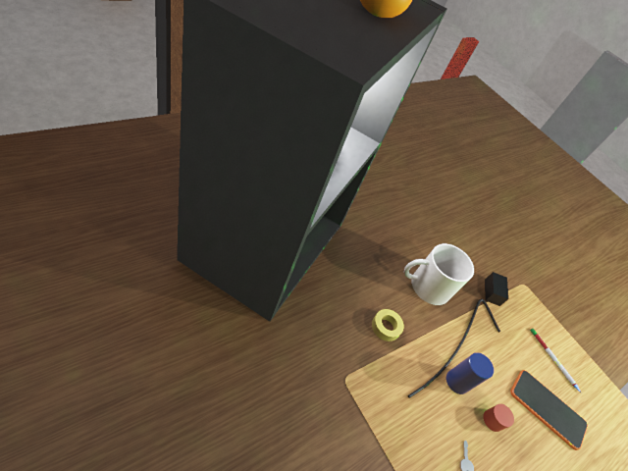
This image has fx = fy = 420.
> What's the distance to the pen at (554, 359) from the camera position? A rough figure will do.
About 0.85 m
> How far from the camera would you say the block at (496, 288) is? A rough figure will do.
About 0.89 m
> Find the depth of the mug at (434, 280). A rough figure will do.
About 0.82 m
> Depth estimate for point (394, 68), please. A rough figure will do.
About 0.65 m
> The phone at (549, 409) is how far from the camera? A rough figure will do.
About 0.77 m
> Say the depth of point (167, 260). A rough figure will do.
About 0.77 m
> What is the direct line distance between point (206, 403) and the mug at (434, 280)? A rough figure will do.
About 0.47 m
